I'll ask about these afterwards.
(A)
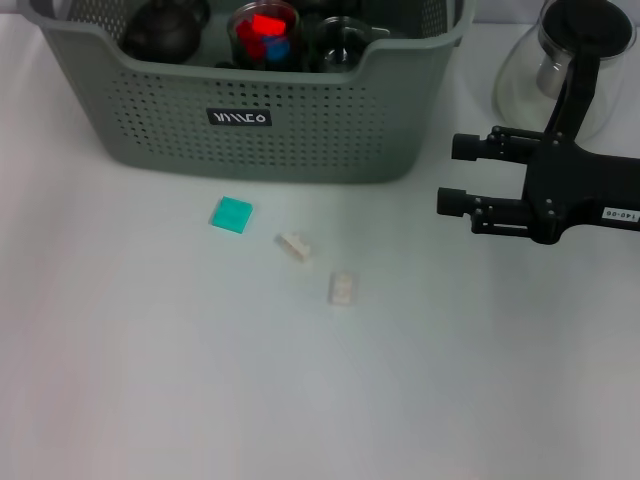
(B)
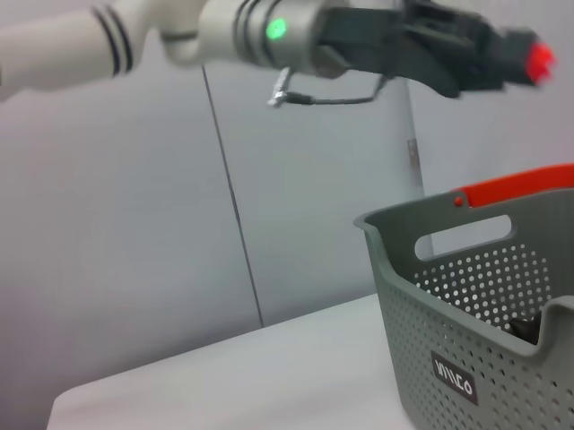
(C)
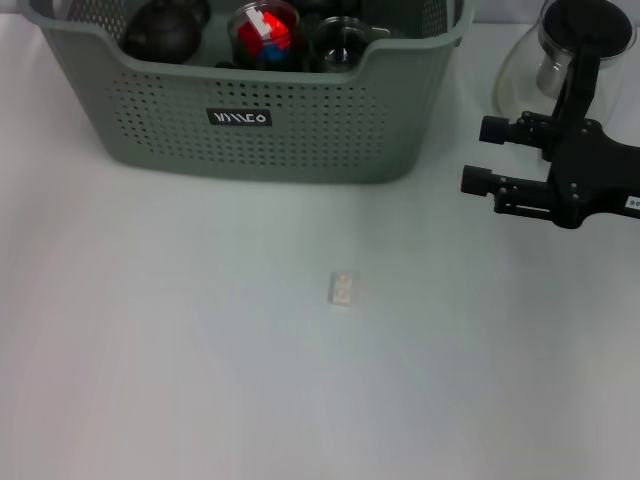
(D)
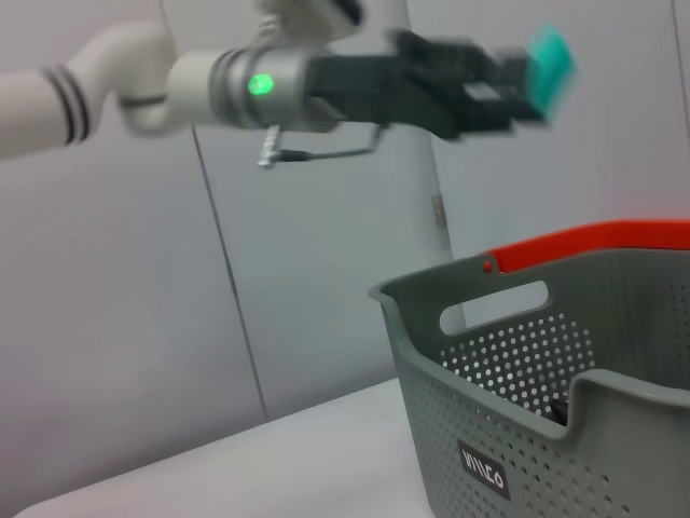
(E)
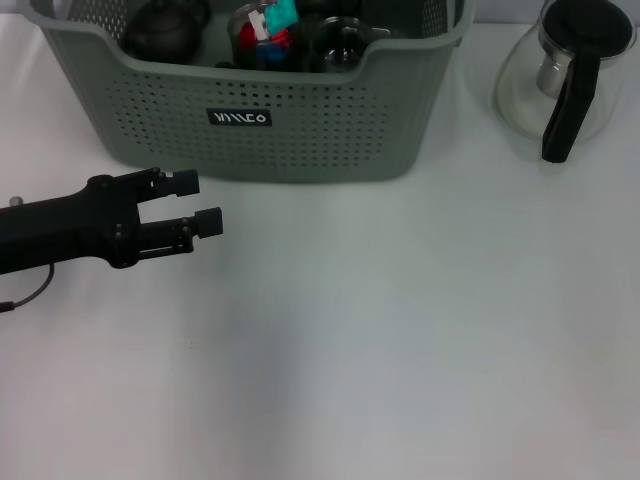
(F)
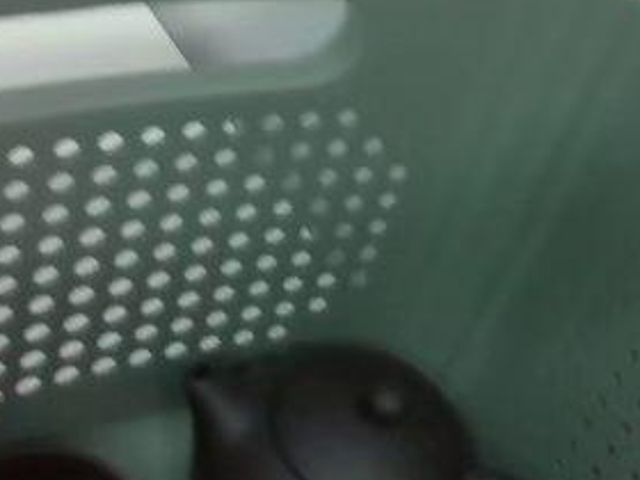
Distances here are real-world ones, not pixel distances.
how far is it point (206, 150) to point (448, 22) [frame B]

About 42.7 centimeters.

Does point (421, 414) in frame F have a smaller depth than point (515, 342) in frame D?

Yep.

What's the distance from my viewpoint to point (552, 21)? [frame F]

About 33.8 centimeters.

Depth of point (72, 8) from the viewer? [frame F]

About 27.9 centimeters.

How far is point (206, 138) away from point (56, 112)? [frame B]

About 19.8 centimeters.

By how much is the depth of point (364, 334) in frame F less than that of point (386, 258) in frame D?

45.7 centimeters.

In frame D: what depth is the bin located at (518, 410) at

About 33.8 centimeters.

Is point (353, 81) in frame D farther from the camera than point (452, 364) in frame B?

Yep.

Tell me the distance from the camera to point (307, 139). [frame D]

About 81.6 centimeters.

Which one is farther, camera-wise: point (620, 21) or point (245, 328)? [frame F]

Point (245, 328).

